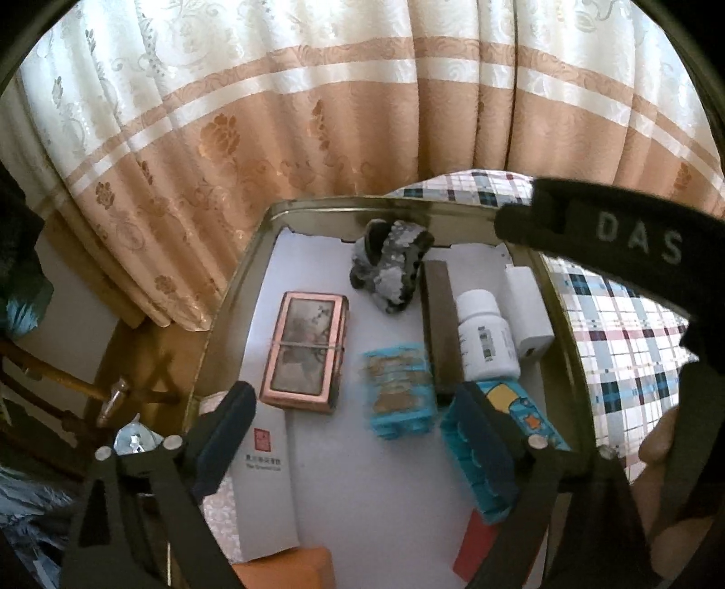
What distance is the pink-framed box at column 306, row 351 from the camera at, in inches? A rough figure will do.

It's 6 in away.

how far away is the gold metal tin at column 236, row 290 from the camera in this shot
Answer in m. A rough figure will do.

0.16 m, roughly.

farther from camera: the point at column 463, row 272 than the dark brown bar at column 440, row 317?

yes

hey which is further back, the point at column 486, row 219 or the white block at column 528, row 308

The point at column 486, row 219, by depth.

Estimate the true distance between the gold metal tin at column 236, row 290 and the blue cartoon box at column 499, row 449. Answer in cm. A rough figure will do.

Somewhere around 16 cm.

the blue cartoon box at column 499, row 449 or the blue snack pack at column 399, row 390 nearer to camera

The blue cartoon box, I think.

